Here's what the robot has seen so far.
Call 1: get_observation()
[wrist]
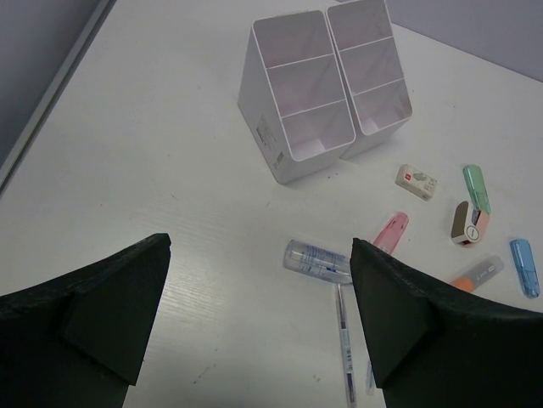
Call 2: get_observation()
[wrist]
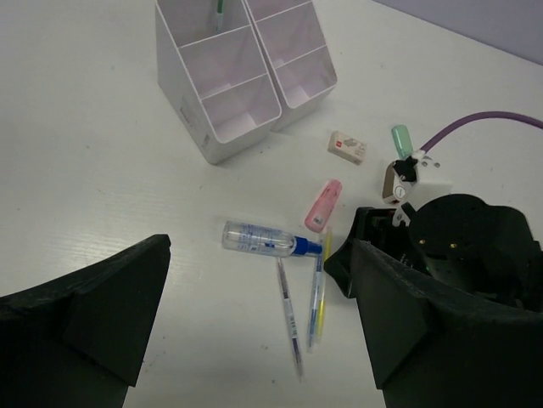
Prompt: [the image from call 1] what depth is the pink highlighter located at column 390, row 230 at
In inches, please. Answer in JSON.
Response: {"answer_in": 18}

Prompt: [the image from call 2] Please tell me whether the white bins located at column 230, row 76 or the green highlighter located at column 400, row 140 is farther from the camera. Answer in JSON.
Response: {"answer": "green highlighter"}

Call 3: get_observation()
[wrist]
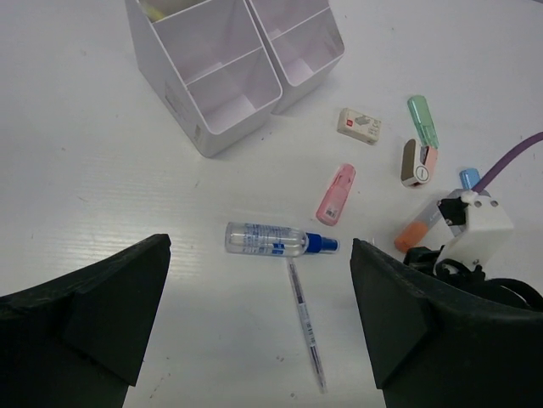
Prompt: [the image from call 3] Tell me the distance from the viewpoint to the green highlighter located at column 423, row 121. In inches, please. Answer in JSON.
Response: {"answer_in": 19}

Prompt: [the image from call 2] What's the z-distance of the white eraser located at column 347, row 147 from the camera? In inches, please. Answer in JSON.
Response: {"answer_in": 20}

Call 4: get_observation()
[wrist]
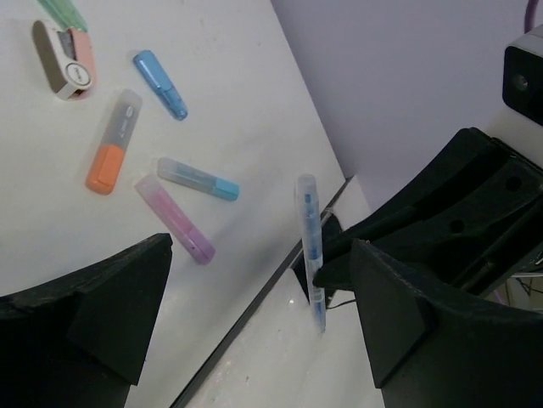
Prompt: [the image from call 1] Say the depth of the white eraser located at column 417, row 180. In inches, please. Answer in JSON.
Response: {"answer_in": 19}

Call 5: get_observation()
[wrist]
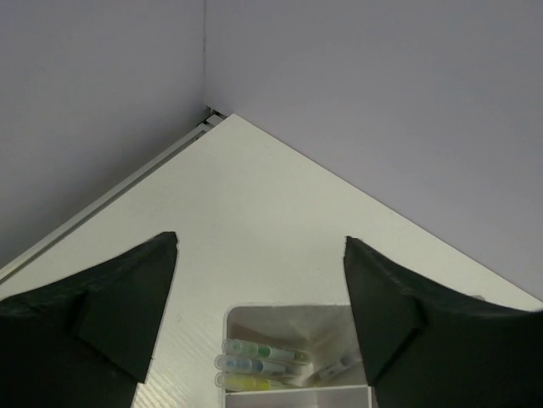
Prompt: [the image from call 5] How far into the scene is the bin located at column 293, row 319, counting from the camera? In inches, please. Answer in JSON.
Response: {"answer_in": 9}

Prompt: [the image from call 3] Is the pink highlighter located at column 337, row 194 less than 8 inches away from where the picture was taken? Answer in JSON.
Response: {"answer": false}

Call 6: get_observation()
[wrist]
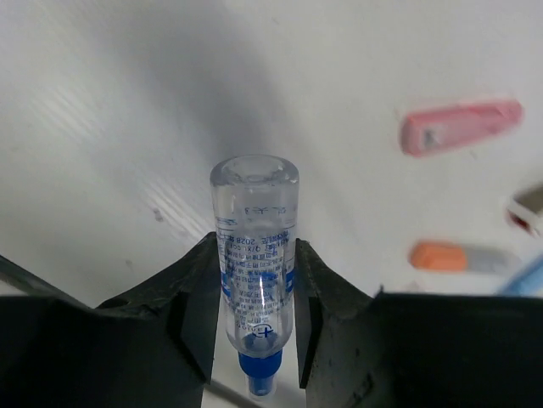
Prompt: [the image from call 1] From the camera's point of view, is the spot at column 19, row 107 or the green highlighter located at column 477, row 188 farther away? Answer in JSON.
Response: {"answer": "green highlighter located at column 477, row 188"}

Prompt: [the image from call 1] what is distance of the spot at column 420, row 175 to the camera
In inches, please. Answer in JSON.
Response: {"answer_in": 19}

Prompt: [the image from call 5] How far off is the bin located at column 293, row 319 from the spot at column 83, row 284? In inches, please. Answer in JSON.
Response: {"answer_in": 6}

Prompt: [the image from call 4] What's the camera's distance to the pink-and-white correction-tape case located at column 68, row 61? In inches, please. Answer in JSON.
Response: {"answer_in": 11}

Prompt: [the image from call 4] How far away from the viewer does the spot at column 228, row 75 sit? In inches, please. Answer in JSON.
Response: {"answer_in": 20}

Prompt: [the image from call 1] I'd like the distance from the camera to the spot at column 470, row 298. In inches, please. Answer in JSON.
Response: {"answer_in": 3}

